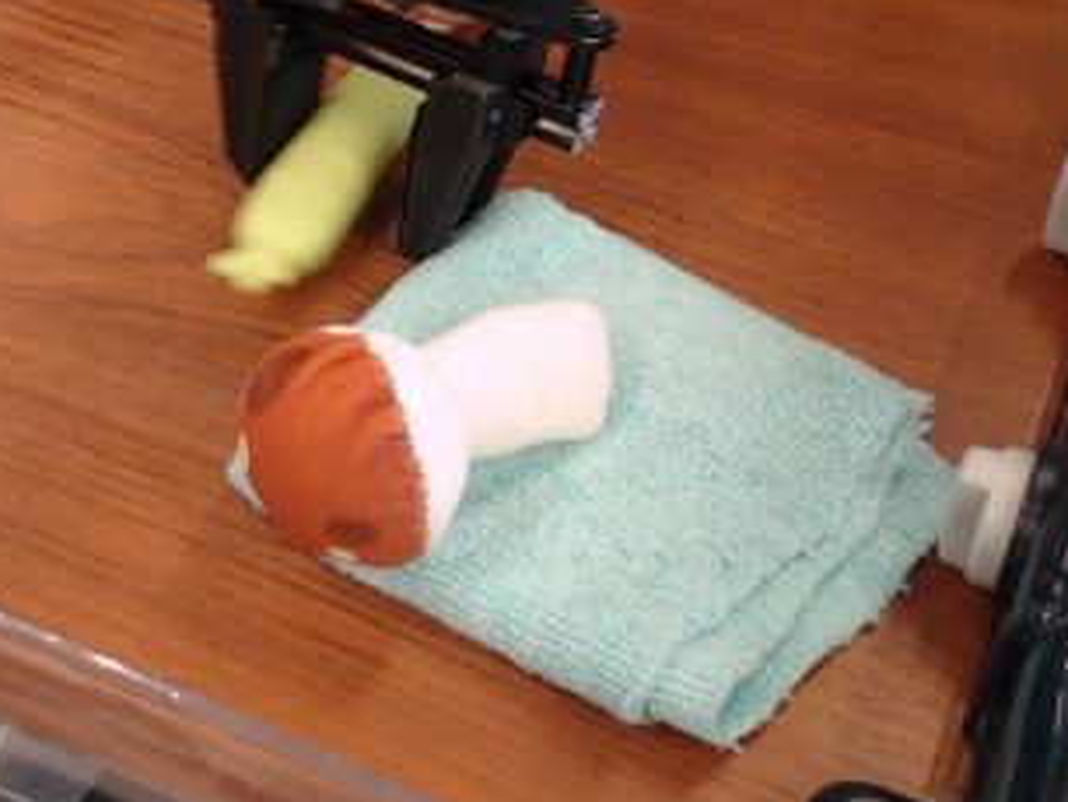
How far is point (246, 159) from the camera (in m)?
0.49
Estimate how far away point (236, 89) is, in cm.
47.8
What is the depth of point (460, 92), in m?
0.44
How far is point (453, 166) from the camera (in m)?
0.45
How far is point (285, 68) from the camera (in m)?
0.48
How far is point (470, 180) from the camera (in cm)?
45.4
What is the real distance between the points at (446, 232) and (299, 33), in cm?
5.5
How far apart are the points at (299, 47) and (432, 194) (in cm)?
5.2
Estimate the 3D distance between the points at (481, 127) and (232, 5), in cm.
6.4
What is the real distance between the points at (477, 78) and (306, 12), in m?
0.05
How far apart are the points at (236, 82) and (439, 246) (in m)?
0.06
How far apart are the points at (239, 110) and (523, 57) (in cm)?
7.2
